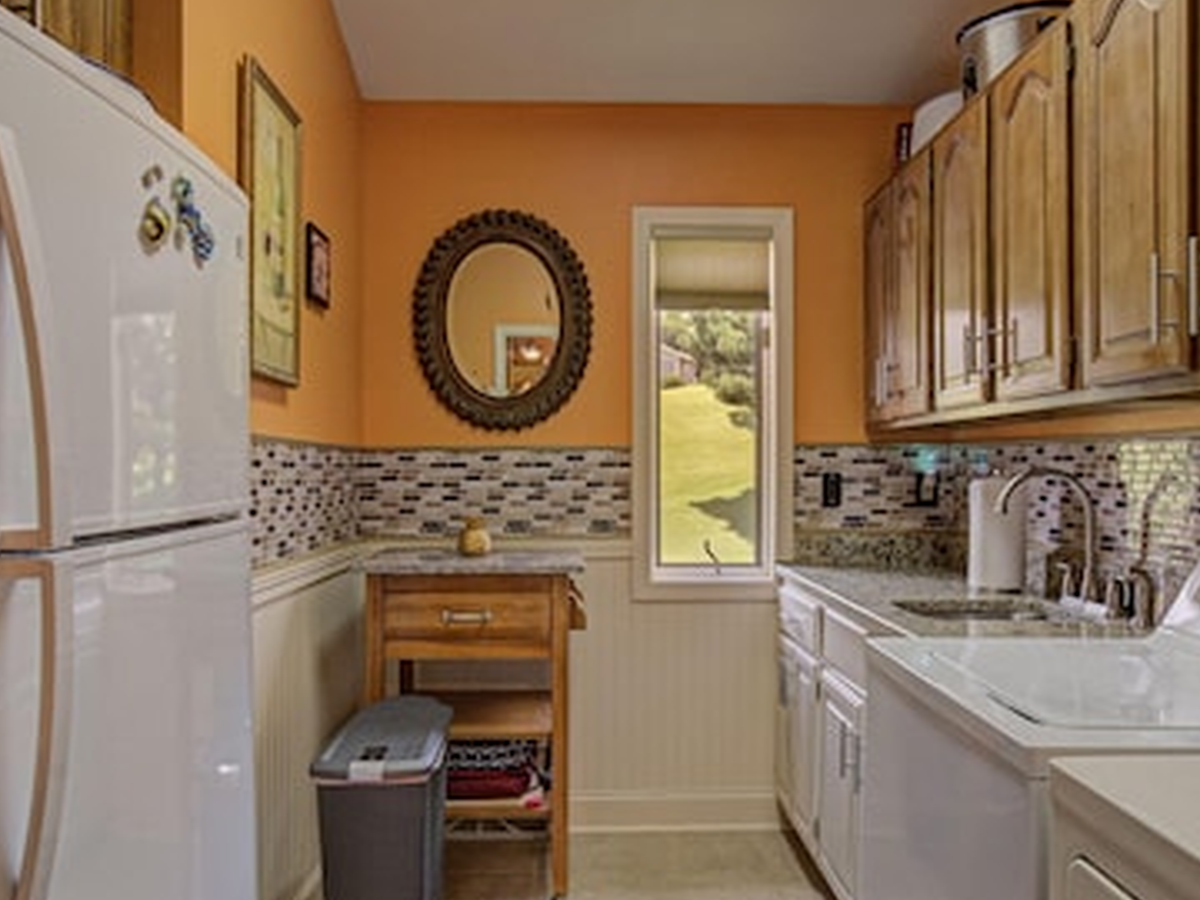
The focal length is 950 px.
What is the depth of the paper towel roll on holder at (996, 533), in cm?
267.4
